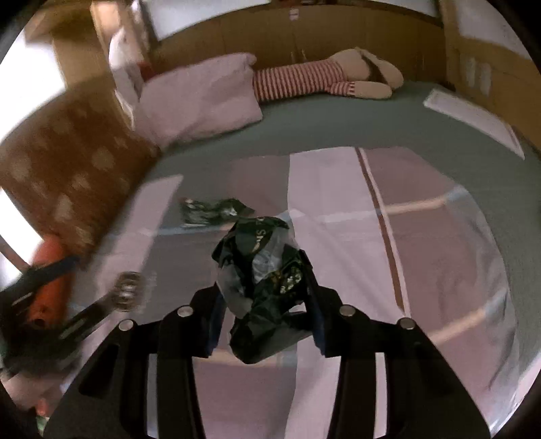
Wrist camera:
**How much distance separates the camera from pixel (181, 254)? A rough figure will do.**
32 cm

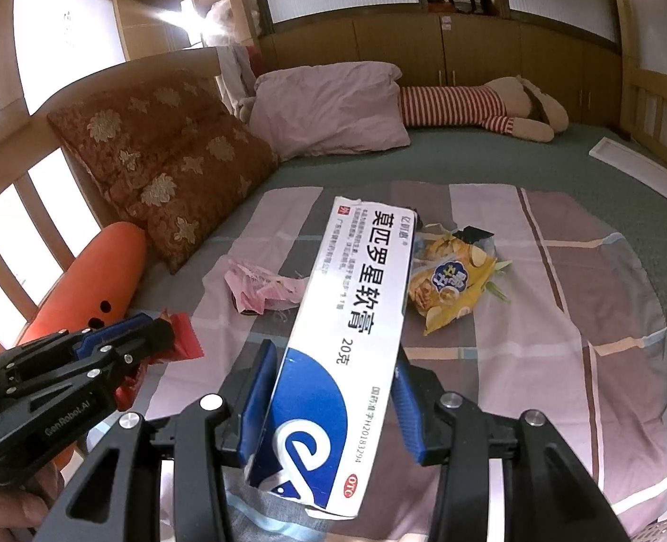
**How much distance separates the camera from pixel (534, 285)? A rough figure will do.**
33 cm

